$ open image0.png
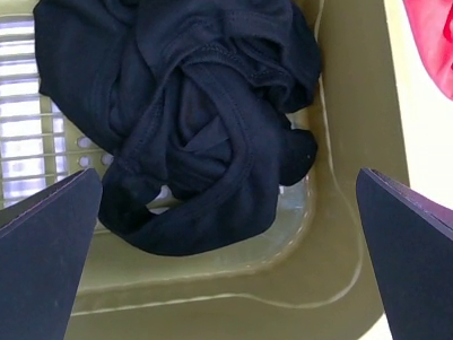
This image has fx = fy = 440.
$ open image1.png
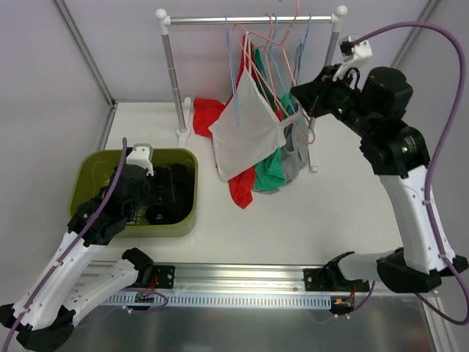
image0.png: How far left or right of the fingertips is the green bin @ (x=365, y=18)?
Right by 75 mm.
